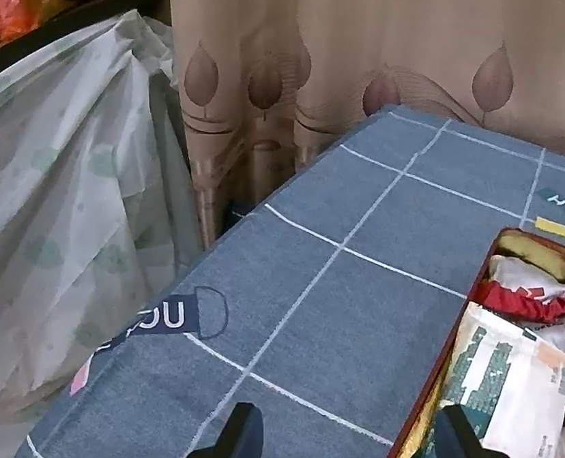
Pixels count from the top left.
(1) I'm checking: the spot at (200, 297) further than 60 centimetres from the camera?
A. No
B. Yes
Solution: A
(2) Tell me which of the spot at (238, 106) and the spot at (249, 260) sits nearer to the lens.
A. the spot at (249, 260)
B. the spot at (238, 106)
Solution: A
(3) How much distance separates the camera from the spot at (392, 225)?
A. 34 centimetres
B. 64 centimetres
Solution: A
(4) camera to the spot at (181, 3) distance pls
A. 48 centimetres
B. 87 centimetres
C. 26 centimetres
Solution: A
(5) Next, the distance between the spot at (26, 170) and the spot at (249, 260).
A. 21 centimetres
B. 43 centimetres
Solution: B
